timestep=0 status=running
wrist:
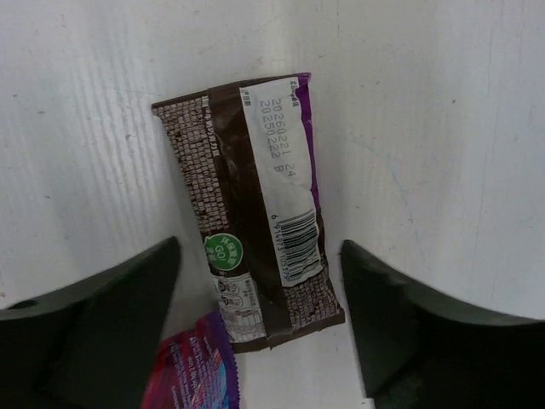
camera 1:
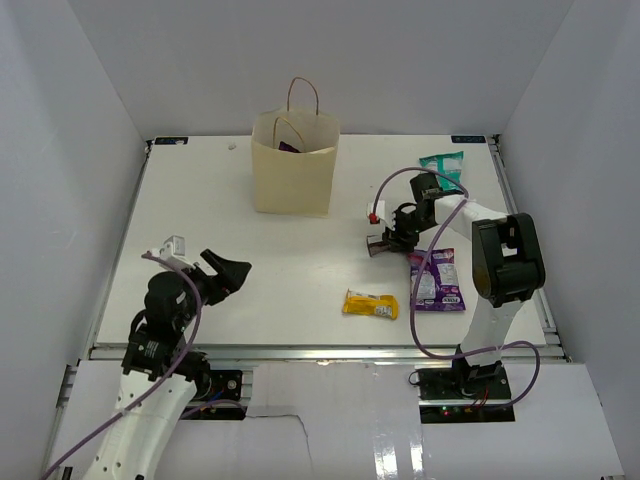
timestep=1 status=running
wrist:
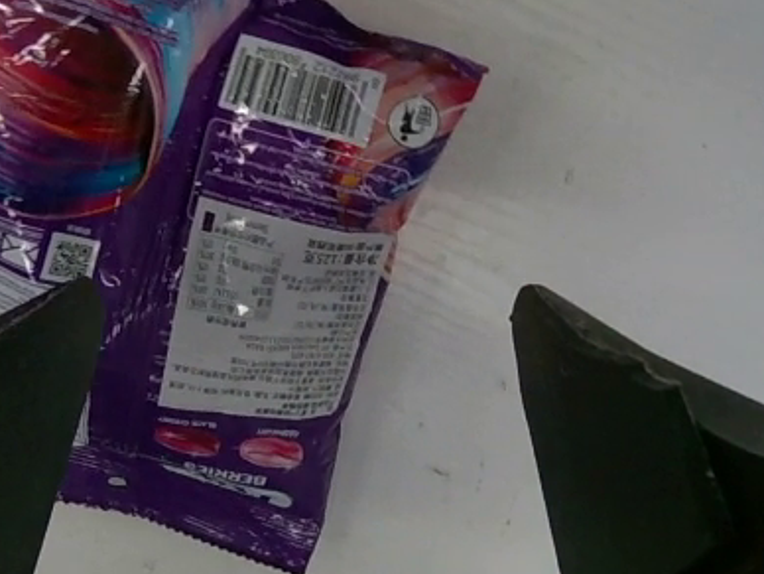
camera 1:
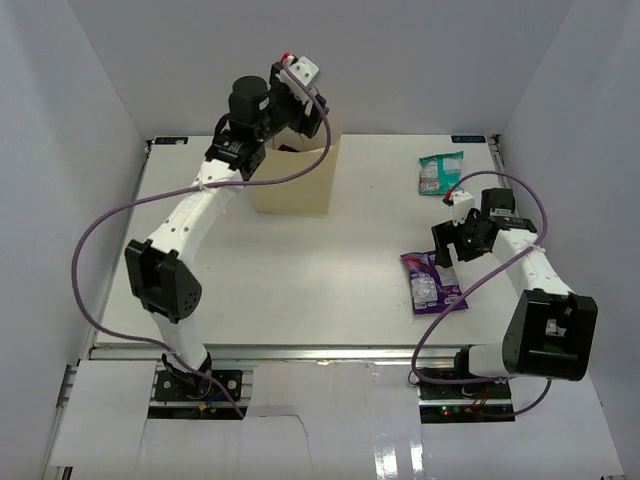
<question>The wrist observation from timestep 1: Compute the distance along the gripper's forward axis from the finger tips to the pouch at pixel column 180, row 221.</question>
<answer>Around 33 mm forward.</answer>
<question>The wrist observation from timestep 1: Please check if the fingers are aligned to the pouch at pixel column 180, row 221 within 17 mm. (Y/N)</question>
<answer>N.</answer>
